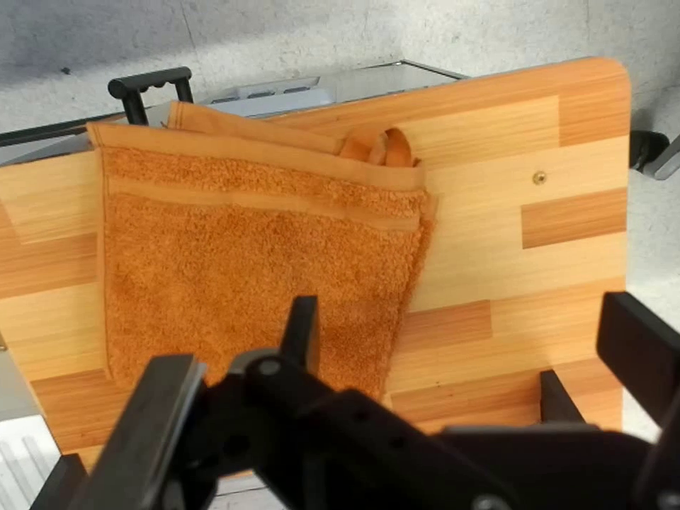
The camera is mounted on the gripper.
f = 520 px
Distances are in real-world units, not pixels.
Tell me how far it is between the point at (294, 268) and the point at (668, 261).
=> roughly 94.6 centimeters
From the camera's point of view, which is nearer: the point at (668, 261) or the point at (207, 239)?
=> Looks like the point at (207, 239).
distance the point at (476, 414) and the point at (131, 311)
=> Roughly 24.1 centimeters in a straight line.
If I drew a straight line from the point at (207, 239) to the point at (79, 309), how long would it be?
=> Just about 10.0 centimeters.
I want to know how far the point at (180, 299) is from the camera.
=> The point at (180, 299) sits about 32.4 centimeters away.
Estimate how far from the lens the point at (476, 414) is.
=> Estimated at 36.4 centimeters.
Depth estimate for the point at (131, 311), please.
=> I'd say 32.8 centimeters.
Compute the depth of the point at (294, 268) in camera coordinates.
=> The depth is 30.4 centimeters.
